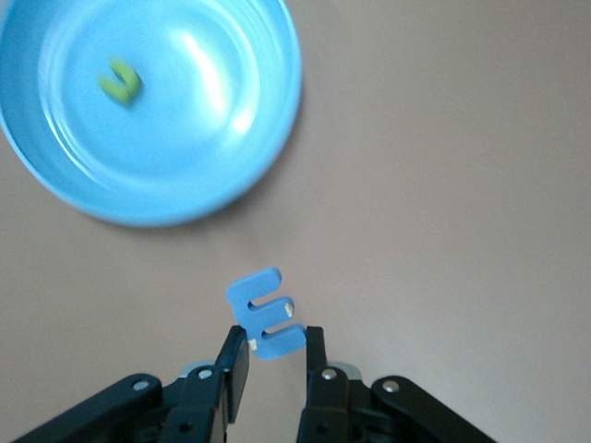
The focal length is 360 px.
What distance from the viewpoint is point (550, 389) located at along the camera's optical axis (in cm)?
26.0

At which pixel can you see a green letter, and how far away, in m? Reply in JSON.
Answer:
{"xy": [124, 85], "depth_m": 0.248}

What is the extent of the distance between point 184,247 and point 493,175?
0.754 feet

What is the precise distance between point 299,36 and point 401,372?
0.834 feet

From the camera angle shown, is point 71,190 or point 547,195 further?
point 547,195

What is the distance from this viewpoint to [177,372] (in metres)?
0.255

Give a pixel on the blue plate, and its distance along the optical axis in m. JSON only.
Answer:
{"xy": [185, 138], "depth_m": 0.251}

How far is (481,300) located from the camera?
0.259 metres

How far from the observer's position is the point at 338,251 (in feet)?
0.843

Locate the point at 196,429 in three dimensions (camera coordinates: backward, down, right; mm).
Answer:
(-85, 49, -24)

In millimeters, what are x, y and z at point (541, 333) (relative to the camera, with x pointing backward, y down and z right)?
(-260, 79, 178)

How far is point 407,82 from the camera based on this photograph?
0.849ft

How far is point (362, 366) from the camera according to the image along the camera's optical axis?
0.846 ft

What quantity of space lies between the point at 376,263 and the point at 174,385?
171mm

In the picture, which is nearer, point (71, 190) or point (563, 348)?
point (71, 190)

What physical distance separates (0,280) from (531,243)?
384mm

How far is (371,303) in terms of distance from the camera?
0.258m

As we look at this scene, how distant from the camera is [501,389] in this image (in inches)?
10.21
